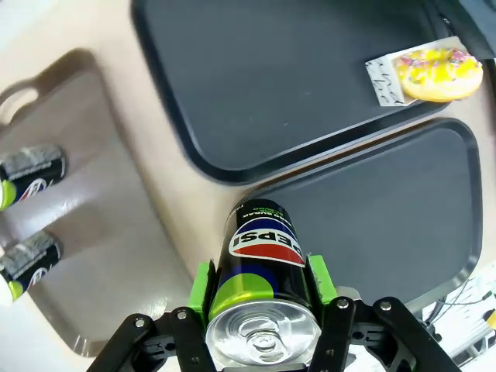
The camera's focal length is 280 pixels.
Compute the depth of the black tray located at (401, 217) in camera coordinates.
Along the camera's viewing axis, the black tray located at (401, 217) is 12.5 in out.

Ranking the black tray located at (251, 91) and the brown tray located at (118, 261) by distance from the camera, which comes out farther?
In this photo, of the black tray located at (251, 91) and the brown tray located at (118, 261), the more distant one is the brown tray.

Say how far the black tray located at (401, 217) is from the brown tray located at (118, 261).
A string stretched from the black tray located at (401, 217) to the brown tray located at (118, 261) would measure 14.2 in.

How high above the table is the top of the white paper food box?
The top of the white paper food box is 2.0 in above the table.

